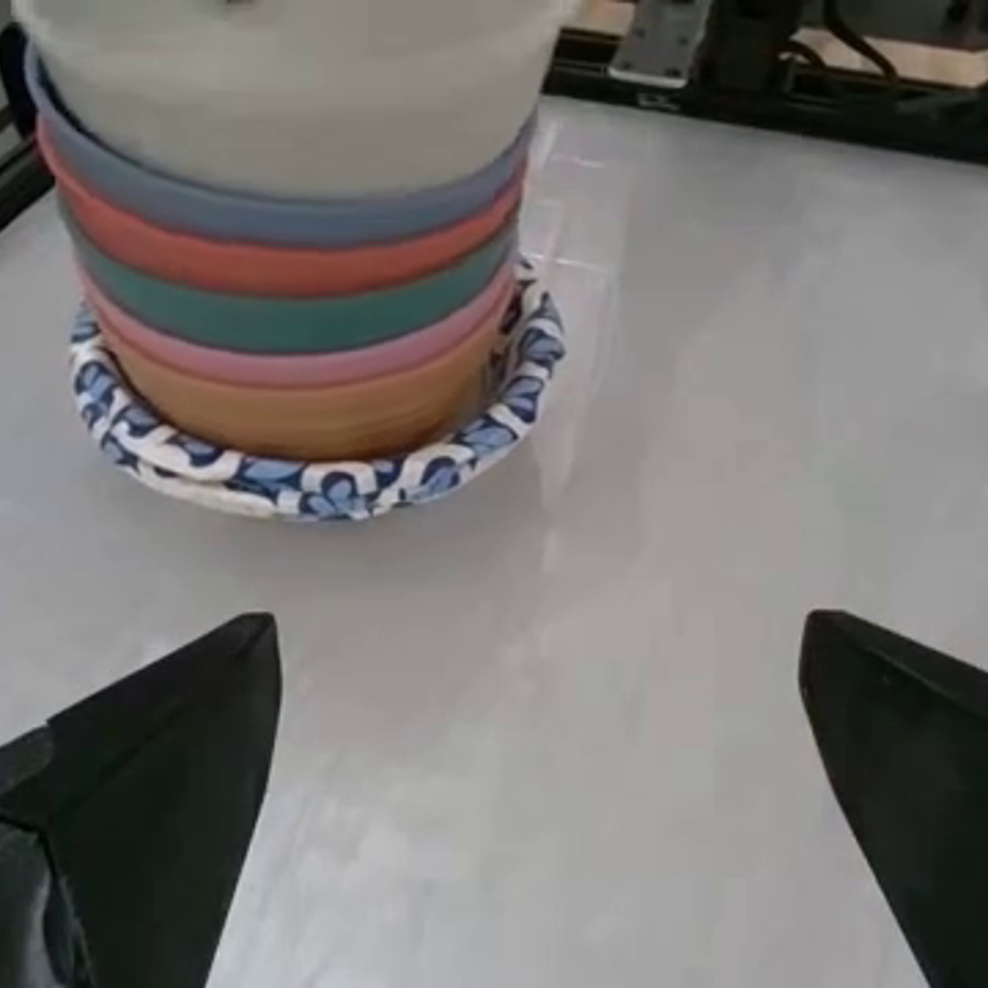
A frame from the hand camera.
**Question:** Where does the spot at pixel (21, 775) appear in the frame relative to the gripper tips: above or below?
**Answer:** Below.

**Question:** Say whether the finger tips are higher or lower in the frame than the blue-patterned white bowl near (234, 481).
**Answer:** Lower.

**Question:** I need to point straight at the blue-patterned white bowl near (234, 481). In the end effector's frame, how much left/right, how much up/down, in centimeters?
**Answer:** 8.6 cm left and 4.1 cm down.

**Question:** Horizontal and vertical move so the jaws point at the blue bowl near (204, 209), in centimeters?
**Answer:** 7.7 cm left and 4.8 cm up.

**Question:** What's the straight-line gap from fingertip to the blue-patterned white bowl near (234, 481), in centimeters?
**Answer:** 21.1 cm.

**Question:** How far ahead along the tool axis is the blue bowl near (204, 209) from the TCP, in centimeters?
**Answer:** 15.0 cm.

